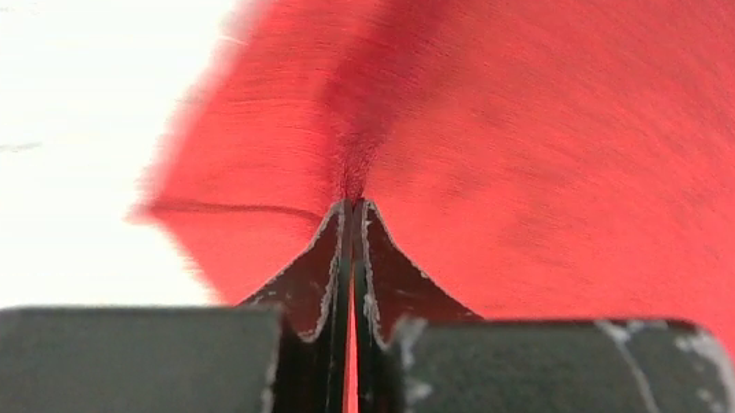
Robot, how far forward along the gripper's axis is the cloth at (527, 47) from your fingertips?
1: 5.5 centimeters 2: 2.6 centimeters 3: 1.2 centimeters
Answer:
1
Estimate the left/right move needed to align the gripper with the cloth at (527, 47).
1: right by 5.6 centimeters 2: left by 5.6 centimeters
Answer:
1
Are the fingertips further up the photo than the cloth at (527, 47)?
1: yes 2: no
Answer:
2
